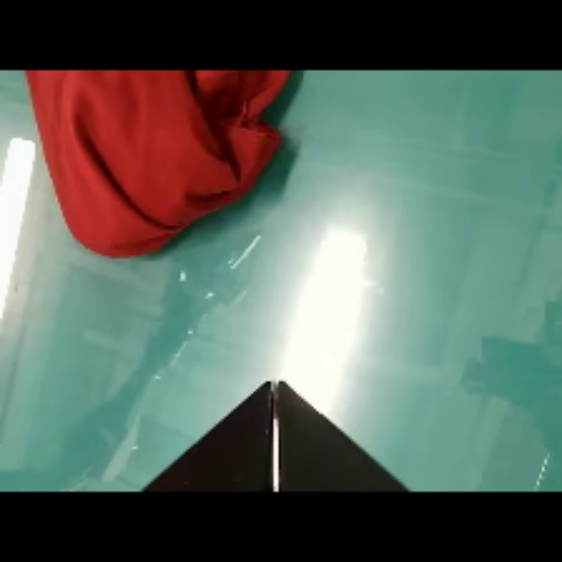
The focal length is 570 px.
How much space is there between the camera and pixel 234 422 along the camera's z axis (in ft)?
0.443

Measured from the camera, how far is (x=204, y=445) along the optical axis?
123mm

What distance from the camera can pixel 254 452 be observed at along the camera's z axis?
121 millimetres

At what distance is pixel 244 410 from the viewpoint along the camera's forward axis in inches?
5.63

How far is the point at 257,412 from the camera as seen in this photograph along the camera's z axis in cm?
14.2

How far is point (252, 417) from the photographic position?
0.454ft

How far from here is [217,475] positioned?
0.357 ft

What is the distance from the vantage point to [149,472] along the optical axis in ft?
1.437
